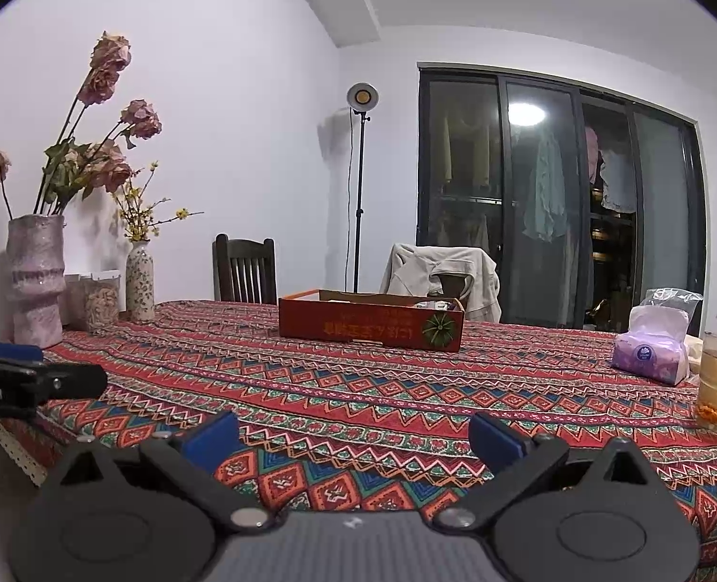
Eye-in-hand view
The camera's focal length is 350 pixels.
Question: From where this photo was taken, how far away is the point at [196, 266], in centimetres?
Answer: I'd estimate 108.9 centimetres.

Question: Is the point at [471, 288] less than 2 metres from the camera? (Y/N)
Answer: Y

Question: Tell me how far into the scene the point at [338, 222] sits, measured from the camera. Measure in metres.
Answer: The camera is 2.293 metres from the point at [338, 222].

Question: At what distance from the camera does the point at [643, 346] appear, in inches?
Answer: It's about 16.8 inches away.

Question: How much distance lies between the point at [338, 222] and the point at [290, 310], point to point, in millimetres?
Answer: They're about 1746 millimetres apart.

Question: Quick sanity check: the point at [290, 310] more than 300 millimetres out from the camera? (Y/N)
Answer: Y

